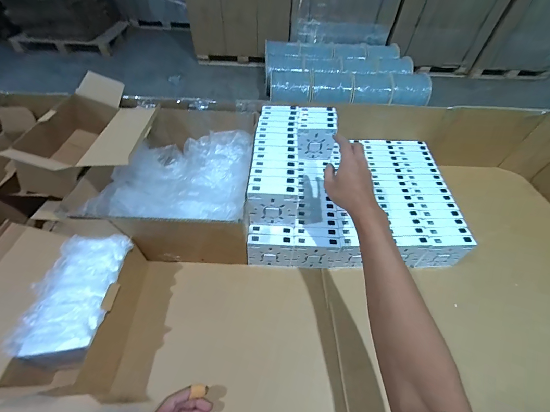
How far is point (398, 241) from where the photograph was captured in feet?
1.561

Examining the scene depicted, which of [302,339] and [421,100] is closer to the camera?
[302,339]

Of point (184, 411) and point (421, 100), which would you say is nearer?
point (184, 411)

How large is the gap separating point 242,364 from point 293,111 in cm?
51.5

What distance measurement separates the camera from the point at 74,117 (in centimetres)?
57.3

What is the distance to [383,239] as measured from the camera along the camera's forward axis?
339 mm

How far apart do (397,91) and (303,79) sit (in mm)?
803

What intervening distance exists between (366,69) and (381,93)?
0.470 m

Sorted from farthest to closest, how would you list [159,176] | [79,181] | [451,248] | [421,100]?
[421,100], [159,176], [451,248], [79,181]

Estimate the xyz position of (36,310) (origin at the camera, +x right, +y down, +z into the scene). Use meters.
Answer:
(-0.328, 0.144, 0.346)

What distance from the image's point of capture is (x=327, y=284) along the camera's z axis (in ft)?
1.651

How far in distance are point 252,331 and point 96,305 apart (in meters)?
0.242

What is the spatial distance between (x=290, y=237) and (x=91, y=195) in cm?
37.8

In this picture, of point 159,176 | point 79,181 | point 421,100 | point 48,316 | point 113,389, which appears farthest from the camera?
point 421,100

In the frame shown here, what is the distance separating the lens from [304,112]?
58.3 cm

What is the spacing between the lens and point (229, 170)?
1.941 ft

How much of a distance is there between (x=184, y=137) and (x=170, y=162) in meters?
0.075

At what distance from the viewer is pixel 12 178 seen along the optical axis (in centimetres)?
46.3

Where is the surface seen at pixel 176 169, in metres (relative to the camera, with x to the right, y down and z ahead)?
(-0.251, -0.092, 0.638)

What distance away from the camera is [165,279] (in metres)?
0.491

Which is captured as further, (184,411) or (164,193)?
(164,193)

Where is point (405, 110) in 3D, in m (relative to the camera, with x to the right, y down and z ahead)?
(0.326, -0.238, 0.625)

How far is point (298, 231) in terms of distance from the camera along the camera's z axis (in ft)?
1.577
